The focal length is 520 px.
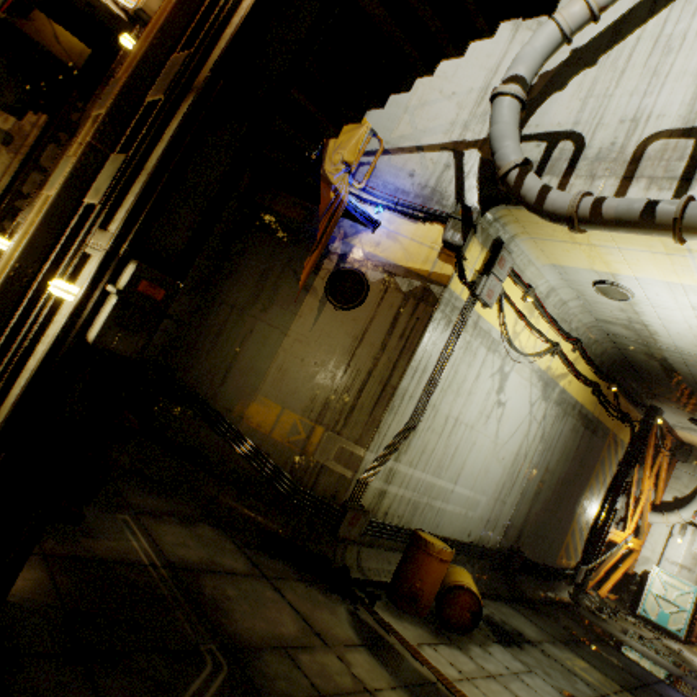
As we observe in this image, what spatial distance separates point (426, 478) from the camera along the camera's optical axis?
10579 millimetres

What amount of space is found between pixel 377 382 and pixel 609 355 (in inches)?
336

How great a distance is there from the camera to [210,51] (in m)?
4.29

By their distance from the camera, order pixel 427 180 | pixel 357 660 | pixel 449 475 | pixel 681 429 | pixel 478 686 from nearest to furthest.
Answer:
pixel 357 660, pixel 478 686, pixel 427 180, pixel 449 475, pixel 681 429

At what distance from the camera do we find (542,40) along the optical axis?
8.42 metres

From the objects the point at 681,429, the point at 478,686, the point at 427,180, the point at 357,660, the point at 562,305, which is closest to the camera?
the point at 357,660

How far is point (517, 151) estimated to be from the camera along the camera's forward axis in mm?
8412

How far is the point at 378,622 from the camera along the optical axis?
7.95m

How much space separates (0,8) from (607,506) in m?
20.0

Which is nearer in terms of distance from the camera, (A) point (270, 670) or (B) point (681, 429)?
(A) point (270, 670)

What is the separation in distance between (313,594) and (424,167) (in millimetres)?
7674

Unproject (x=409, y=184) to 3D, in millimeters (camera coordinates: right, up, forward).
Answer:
(1233, 3213, 9971)

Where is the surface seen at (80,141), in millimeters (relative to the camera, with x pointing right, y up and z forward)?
(-2947, 2322, 5964)

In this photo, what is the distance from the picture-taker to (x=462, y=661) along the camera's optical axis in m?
7.98

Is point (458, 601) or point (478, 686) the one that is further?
point (458, 601)

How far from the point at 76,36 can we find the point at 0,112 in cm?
159

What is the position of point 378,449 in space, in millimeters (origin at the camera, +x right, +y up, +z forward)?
(591, -1783, 9473)

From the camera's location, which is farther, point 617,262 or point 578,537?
point 578,537

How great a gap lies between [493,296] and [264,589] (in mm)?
6503

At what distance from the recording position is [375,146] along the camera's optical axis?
403 inches

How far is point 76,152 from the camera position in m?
5.97

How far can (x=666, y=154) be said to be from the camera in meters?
7.43

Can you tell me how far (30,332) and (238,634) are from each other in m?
3.85
